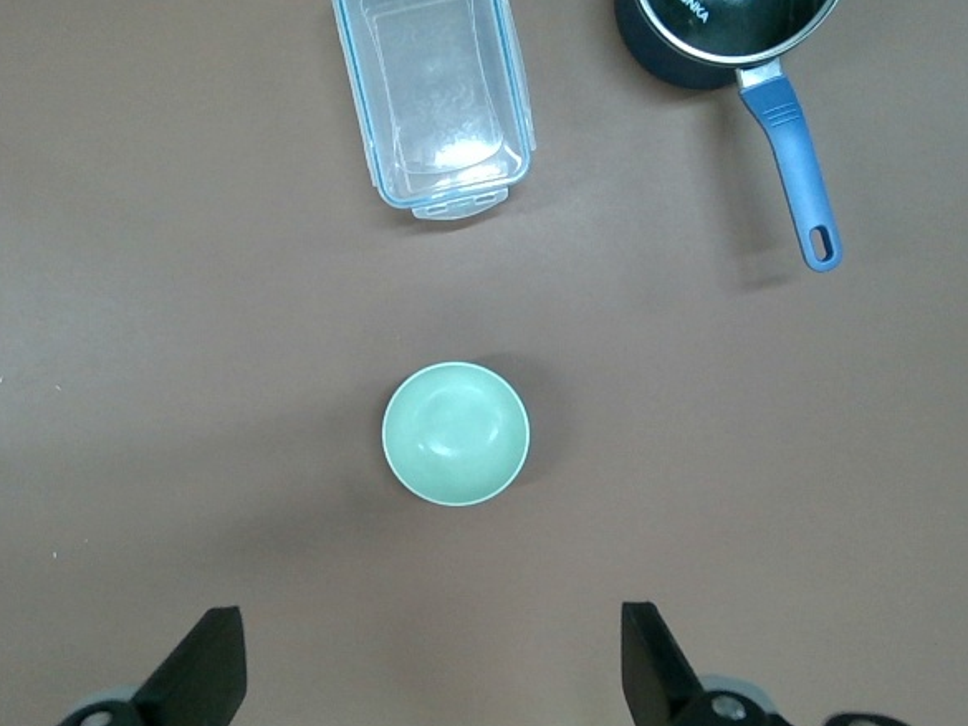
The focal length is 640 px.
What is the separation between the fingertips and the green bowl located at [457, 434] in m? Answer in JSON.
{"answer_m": 0.446}

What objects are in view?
Bowl, clear container, pot and gripper fingers.

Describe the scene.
A small mint-green bowl sits near the middle of a plain brownish-grey surface. A clear plastic container and a dark pot are partly in view at the top. The black fingers of a gripper reach in from the bottom edge.

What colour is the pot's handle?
The pot's handle is blue.

